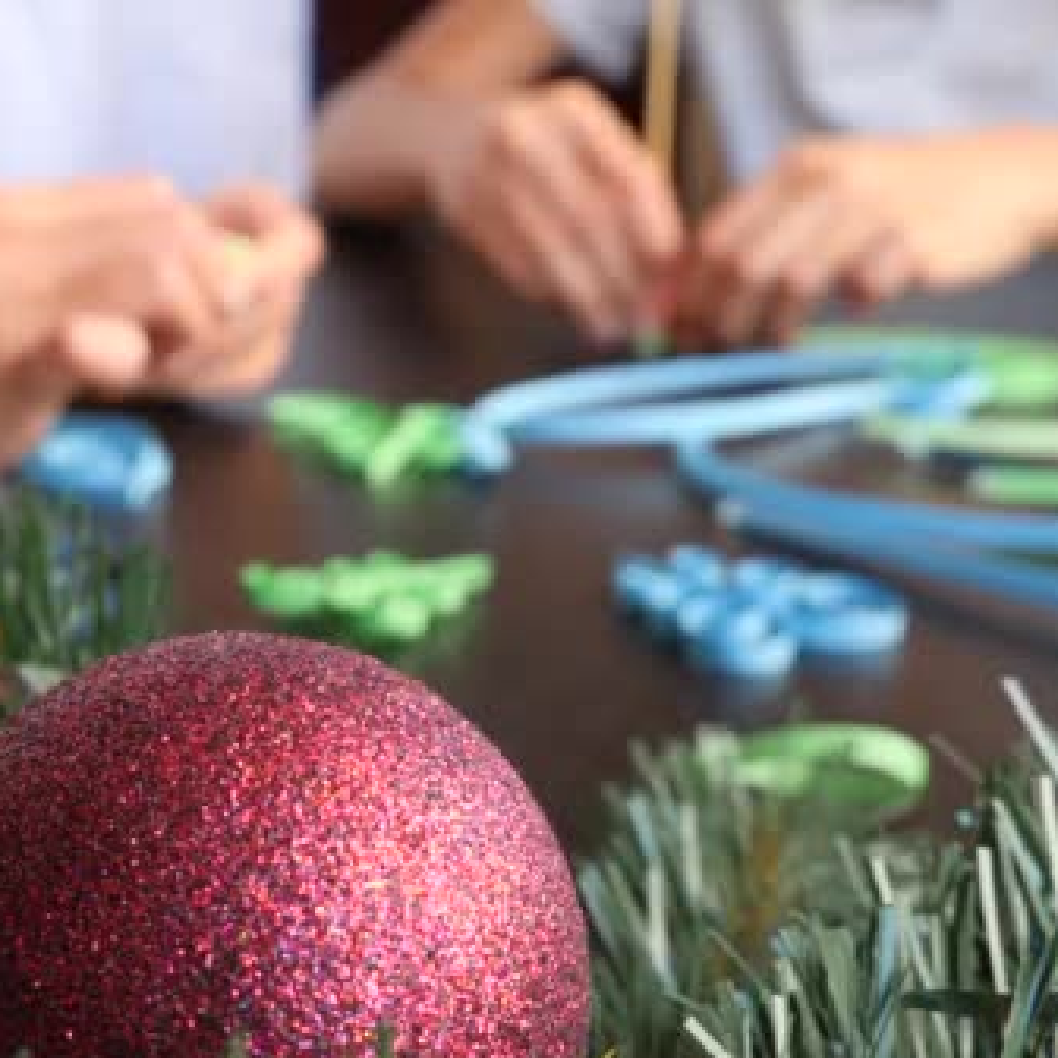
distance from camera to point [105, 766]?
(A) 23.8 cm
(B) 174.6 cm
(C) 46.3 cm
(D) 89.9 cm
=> C
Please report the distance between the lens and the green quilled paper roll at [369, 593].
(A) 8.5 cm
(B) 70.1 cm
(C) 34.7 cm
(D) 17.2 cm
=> B
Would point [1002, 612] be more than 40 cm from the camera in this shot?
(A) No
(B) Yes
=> B
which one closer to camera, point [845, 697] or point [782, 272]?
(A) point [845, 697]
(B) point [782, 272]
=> A
